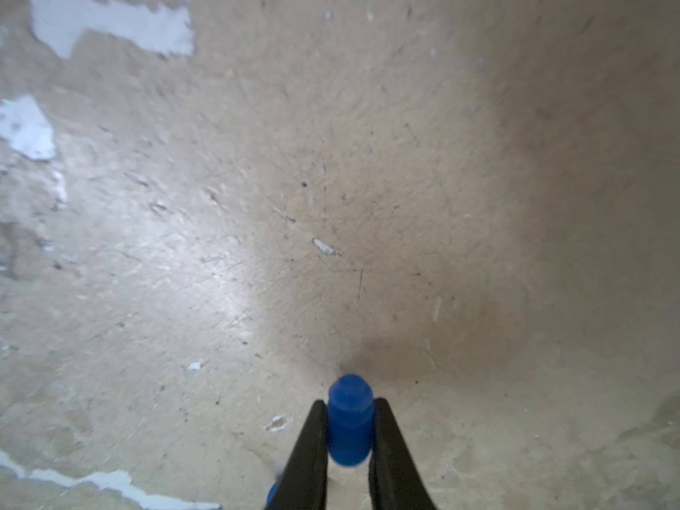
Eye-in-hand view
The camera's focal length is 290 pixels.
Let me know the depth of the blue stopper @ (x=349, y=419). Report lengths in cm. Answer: 8.2cm
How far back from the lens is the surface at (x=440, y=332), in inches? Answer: 4.0in
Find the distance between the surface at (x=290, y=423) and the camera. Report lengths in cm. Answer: 11.2cm
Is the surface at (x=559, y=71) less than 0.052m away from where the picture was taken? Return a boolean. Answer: false
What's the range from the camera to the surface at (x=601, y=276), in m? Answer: 0.098m
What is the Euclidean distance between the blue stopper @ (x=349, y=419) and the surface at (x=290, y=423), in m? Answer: 0.041m
